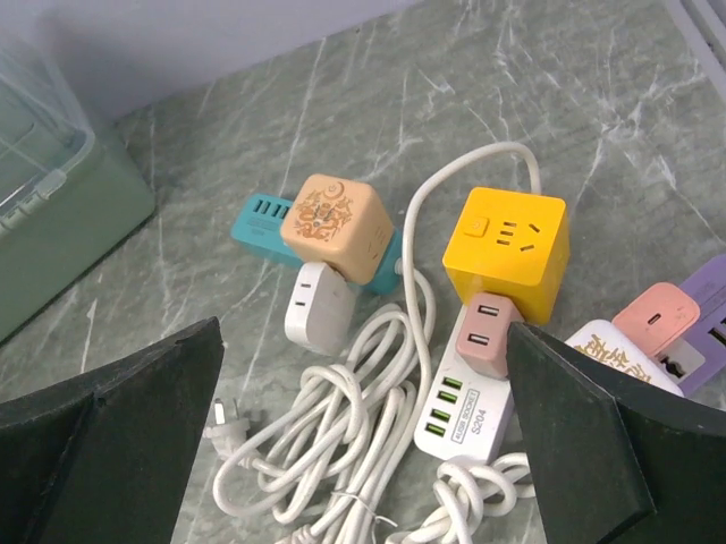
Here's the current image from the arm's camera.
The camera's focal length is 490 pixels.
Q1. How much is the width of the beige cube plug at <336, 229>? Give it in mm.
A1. I'd estimate 74 mm.

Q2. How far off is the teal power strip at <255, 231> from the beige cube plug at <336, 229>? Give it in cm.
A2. Somewhere around 13 cm.

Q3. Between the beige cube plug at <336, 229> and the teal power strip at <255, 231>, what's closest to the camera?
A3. the beige cube plug

